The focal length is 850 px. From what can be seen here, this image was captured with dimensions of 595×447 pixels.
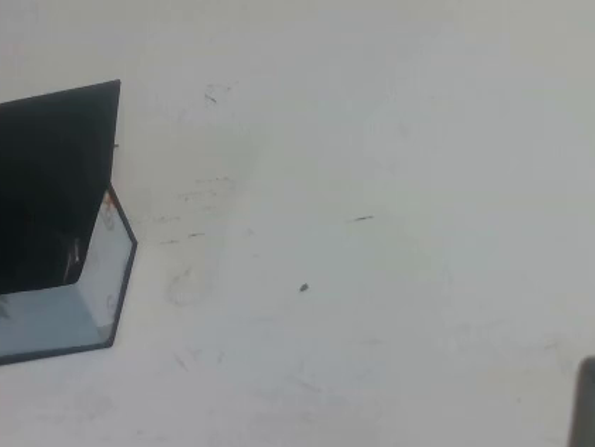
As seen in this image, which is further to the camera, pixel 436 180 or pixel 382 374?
pixel 436 180

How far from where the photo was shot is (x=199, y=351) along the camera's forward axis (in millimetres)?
346

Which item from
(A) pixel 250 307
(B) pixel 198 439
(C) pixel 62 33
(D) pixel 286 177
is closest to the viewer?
(B) pixel 198 439

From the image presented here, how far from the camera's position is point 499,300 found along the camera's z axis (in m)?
0.326

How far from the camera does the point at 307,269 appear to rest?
0.369 metres

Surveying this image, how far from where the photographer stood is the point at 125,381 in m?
0.343

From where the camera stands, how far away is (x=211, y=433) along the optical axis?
1.016 feet

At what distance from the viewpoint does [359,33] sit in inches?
21.12

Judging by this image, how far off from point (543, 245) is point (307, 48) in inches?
9.56

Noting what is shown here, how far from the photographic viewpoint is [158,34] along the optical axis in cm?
60.8

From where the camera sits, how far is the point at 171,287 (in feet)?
1.258

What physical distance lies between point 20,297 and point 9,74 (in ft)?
1.019

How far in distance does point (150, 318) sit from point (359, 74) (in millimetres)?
204

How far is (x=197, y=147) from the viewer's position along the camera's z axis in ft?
1.557

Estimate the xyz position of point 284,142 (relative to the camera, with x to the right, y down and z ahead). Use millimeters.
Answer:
(-7, -43, 458)

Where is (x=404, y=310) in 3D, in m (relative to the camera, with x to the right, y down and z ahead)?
(0.042, 0.034, 0.335)

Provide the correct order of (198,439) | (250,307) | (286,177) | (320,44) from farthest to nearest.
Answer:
(320,44) → (286,177) → (250,307) → (198,439)

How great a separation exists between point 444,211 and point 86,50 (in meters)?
0.338

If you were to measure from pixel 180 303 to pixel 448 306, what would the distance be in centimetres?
11.8

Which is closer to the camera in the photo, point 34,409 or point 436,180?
point 34,409

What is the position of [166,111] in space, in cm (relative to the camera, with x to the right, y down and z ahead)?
(-7.8, -6.7, 51.7)

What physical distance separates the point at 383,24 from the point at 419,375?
0.291m

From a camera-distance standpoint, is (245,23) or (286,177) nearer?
(286,177)
